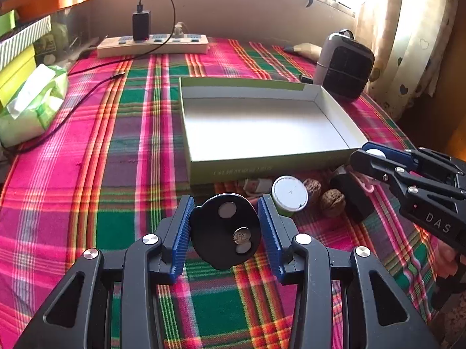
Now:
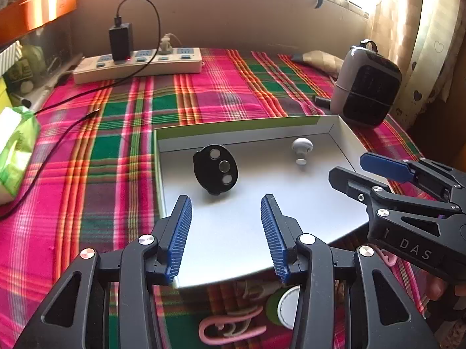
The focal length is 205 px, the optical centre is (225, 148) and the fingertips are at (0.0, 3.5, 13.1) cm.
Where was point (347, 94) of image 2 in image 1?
[326, 70]
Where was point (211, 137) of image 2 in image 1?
[221, 89]
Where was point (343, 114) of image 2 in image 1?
[324, 86]
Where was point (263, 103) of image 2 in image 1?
[257, 76]
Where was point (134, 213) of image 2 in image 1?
[157, 135]
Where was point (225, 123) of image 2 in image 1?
[232, 80]
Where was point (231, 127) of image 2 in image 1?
[236, 83]
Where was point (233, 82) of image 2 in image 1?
[234, 61]
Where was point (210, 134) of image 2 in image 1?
[221, 87]
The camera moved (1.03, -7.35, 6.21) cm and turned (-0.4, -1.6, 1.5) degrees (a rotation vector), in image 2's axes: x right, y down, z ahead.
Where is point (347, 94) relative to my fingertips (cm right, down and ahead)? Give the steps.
Same point in image 1: (326, 70)
Lens distortion: too large to triangulate
Depth by eye ≈ 26.6 cm
Right of the camera ≈ 18.7 cm
Down from the camera ≈ -8.4 cm
Offset = (right, down, depth) − fingertips = (18.7, -8.4, 26.6) − (0.0, 3.5, 13.1) = (18.7, -11.9, 13.5) cm
Between the fingers? no
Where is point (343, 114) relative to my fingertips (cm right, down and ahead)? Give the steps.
Same point in image 1: (324, 86)
Lens distortion: too large to triangulate
Depth by eye ≈ 28.8 cm
Right of the camera ≈ 19.1 cm
Down from the camera ≈ -5.5 cm
Offset = (right, down, depth) − fingertips = (19.1, -5.5, 28.8) − (0.0, 3.5, 13.1) = (19.1, -9.0, 15.7) cm
Between the fingers? no
